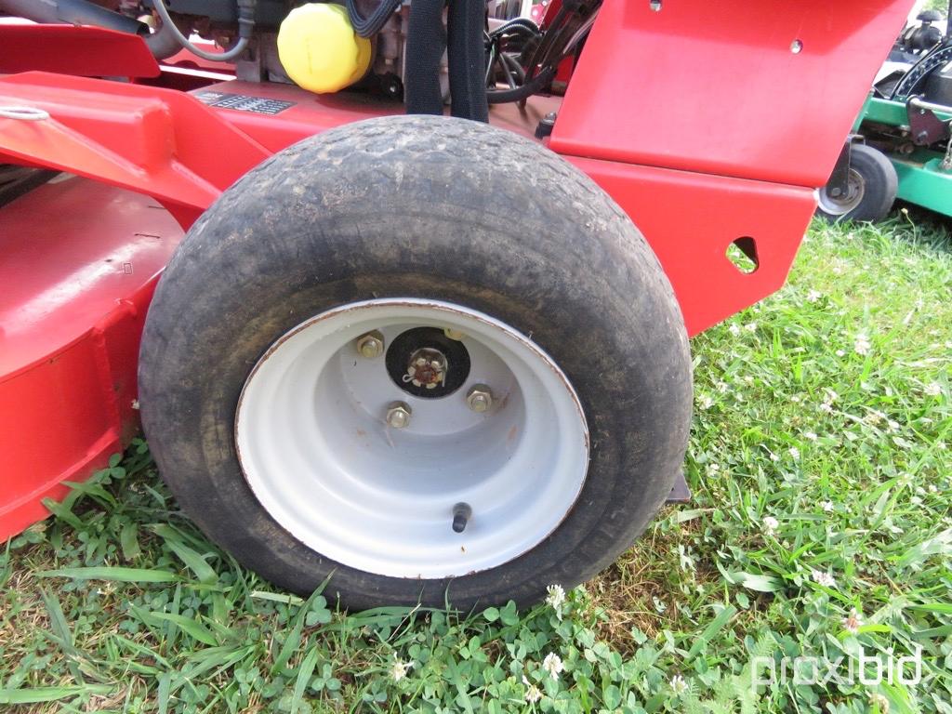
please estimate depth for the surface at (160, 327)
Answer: About 782 mm.
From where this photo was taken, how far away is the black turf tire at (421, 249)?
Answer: About 742 mm.
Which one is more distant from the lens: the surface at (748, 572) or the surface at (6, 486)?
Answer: The surface at (748, 572).
